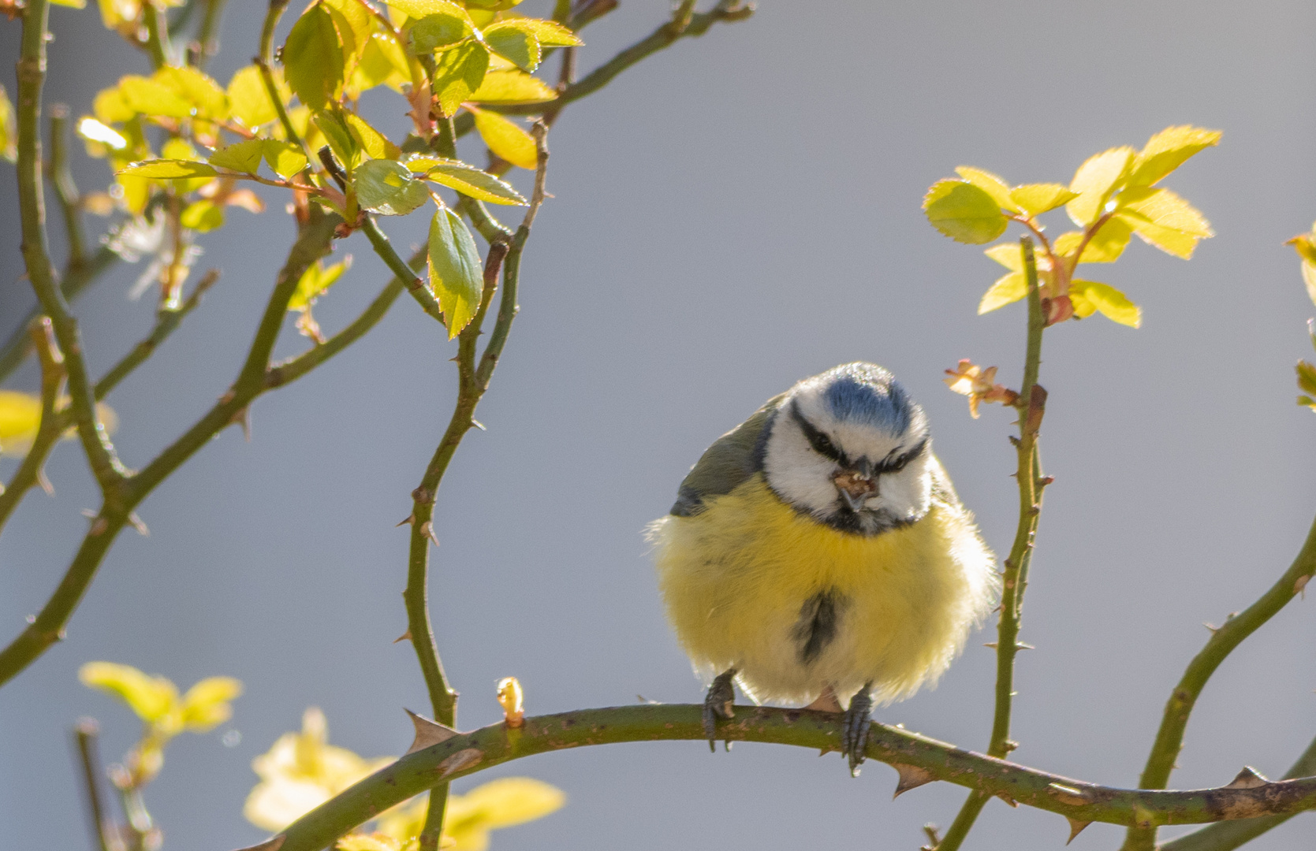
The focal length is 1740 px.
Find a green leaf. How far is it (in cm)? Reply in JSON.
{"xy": [454, 270], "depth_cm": 34.6}
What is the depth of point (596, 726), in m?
0.402
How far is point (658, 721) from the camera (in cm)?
40.6
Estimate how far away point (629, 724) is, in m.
0.405
